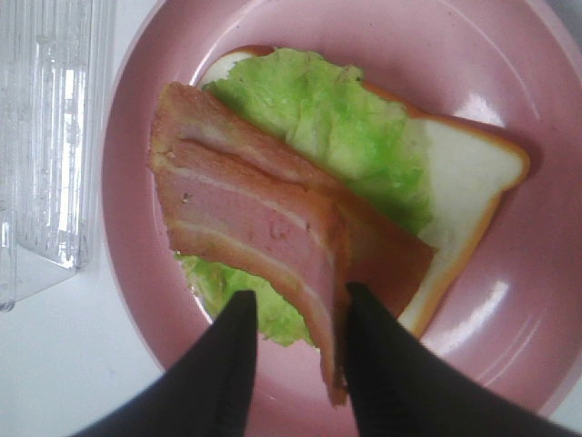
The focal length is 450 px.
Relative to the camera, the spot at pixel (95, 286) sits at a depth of 28.1 cm.
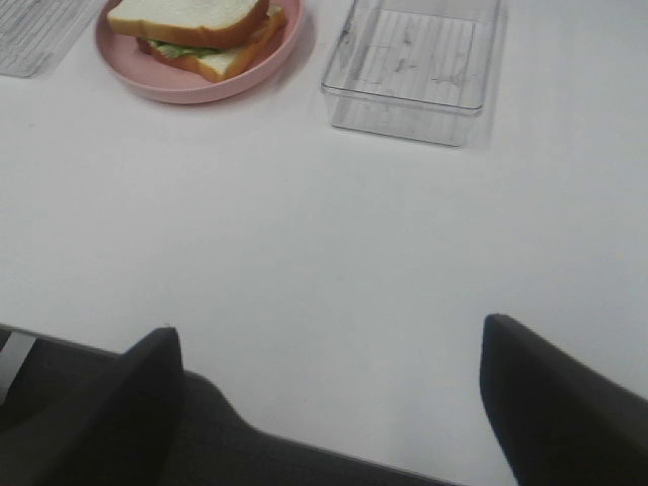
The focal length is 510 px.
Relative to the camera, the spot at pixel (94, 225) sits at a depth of 41.5 cm.
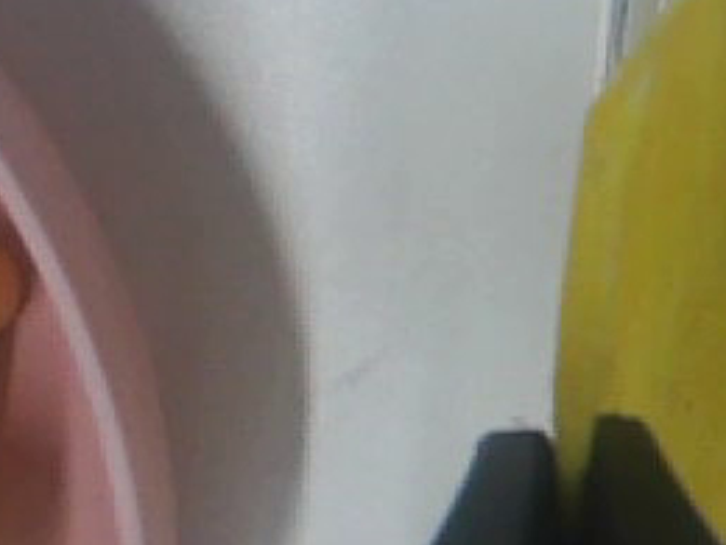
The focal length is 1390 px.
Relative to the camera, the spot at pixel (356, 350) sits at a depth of 20.2 cm.
